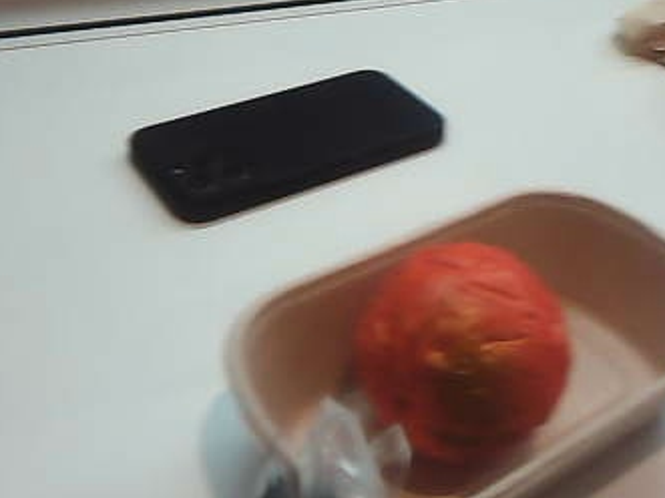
Input: Is the orange near (463, 350) small enough across to fit a 3.2 cm opening? Write 1 for yes and 0 for no.
Output: 0
Input: Please compute the straight-line distance between the orange near (463, 350) and the black phone near (290, 145).
Output: Roughly 21.9 cm.
